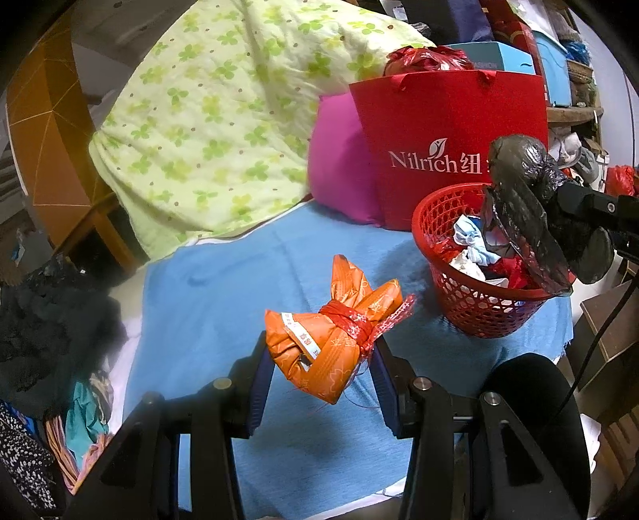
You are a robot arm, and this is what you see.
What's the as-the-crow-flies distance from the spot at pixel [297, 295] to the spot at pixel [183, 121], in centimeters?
It comes to 96.7 cm.
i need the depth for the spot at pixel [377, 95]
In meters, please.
Looks like 0.310 m.
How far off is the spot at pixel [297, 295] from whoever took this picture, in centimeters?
Roughly 47.4 cm.
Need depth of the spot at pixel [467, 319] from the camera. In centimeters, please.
About 26.5 cm from the camera.
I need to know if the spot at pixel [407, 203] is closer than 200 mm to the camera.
no
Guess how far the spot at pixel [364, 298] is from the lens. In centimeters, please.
It's 12.4 cm away.
